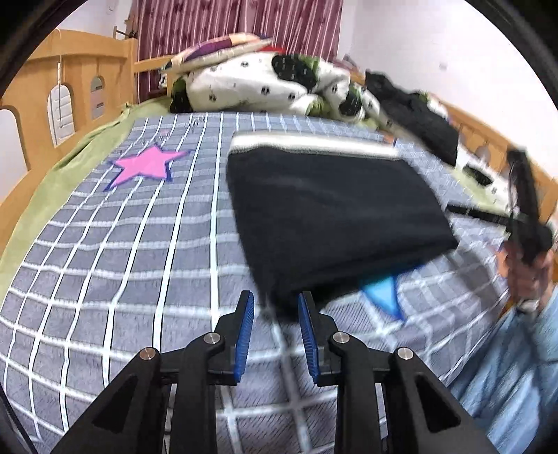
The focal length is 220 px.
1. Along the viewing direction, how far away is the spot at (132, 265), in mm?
166 millimeters
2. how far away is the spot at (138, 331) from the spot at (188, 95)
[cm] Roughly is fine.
71 centimeters
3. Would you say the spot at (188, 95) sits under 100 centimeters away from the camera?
yes
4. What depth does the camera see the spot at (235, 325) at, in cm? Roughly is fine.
9 centimeters
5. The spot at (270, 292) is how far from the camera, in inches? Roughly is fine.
6 inches
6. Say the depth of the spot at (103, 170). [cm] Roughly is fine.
28 centimeters
